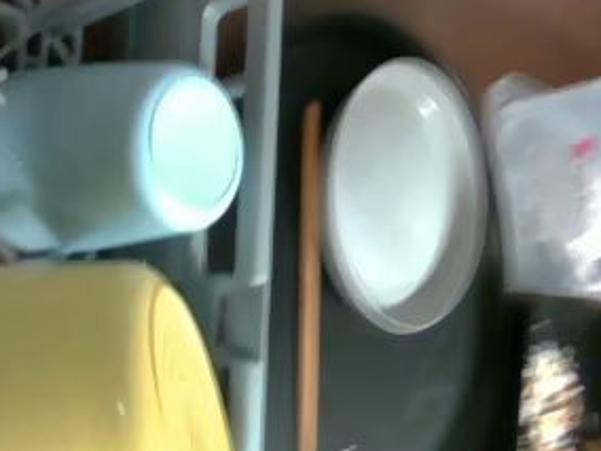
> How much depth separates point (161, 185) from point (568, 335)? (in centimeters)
50.9 cm.
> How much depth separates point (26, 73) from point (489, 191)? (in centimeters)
33.7 cm.
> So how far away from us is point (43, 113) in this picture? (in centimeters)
23.6 cm.
